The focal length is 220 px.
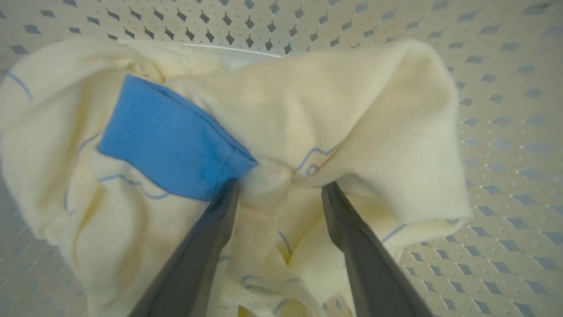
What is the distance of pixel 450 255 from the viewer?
7.47 inches

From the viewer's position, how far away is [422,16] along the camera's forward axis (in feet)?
0.505

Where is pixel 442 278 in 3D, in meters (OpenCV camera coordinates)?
(0.150, 0.116, 0.193)

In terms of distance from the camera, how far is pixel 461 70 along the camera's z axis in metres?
0.163

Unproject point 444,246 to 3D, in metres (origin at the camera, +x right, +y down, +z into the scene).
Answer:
(0.150, 0.086, 0.193)

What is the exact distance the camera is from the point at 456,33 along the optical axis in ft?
0.512

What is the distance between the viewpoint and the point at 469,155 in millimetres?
176

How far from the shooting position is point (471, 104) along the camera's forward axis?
0.168 m

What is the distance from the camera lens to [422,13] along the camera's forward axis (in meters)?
0.153

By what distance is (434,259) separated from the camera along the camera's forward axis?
19.1cm

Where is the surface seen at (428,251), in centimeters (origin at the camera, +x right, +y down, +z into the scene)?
(13.2, 8.8, 18.9)

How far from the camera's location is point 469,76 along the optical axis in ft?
0.537
